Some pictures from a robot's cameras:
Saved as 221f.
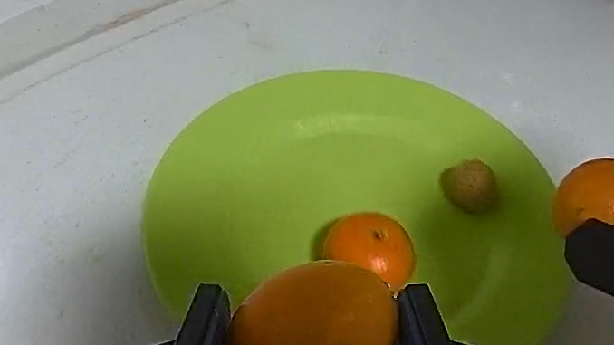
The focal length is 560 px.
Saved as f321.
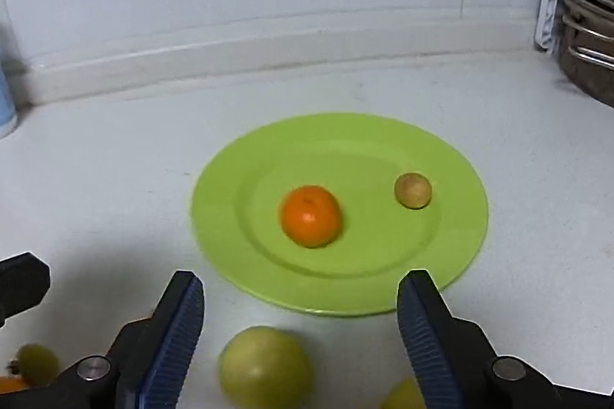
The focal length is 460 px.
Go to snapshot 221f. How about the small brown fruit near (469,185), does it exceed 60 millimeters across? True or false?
false
